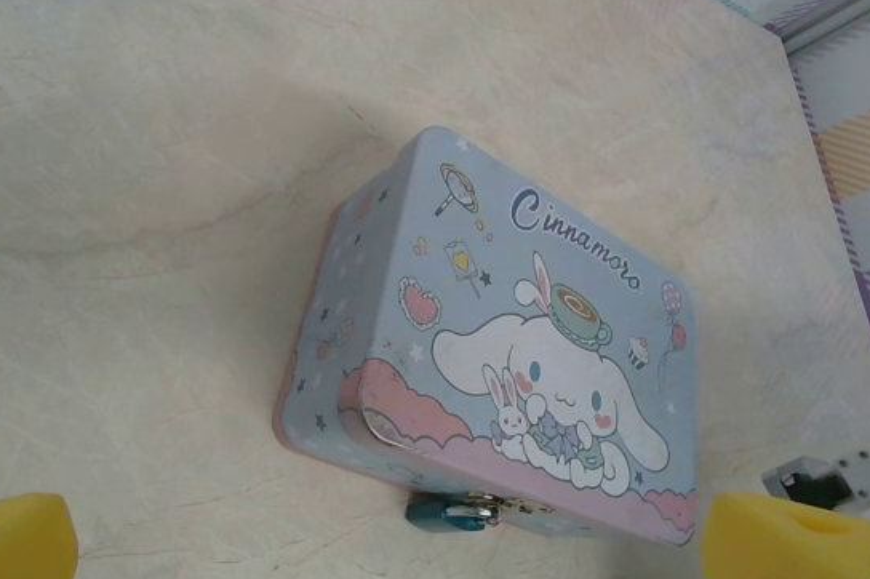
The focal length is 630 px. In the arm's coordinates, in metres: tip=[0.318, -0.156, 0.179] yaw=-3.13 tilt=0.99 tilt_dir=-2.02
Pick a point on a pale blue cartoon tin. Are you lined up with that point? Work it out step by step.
Pale blue cartoon tin: at (520, 320)
Going straight down, the gripper lands at: (127, 541)
Error right in the image ≈ 0.117 m
Error up in the image ≈ 0.080 m
Image right, in the arm's axes = (cos(yaw), sin(yaw)) = (cos(-3.13), sin(-3.13)) = (-1.000, -0.012)
Image up, in the arm's axes = (-sin(yaw), cos(yaw)) = (0.012, -1.000)
Move = error right × image right + error up × image up = 0.117 × (-1.000, -0.012) + 0.080 × (0.012, -1.000) = (-0.116, -0.081) m
Target = tip + move = (0.318, -0.156) + (-0.116, -0.081) = (0.202, -0.237) m
Distance to move = √((-0.116)² + (-0.081)²) = 0.141 m
Lined up (within 0.02 m)? 0.141 ≥ 0.02, so no
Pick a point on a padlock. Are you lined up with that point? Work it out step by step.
Padlock: at (453, 511)
Going straight down, the gripper lands at: (127, 541)
Error right in the image ≈ 0.119 m
Error up in the image ≈ 0.012 m
Image right, in the arm's axes = (cos(yaw), sin(yaw)) = (cos(-3.13), sin(-3.13)) = (-1.000, -0.012)
Image up, in the arm's axes = (-sin(yaw), cos(yaw)) = (0.012, -1.000)
Move = error right × image right + error up × image up = 0.119 × (-1.000, -0.012) + 0.012 × (0.012, -1.000) = (-0.119, -0.013) m
Target = tip + move = (0.318, -0.156) + (-0.119, -0.013) = (0.199, -0.169) m
Distance to move = √((-0.119)² + (-0.013)²) = 0.120 m
Lined up (within 0.02 m)? 0.120 ≥ 0.02, so no
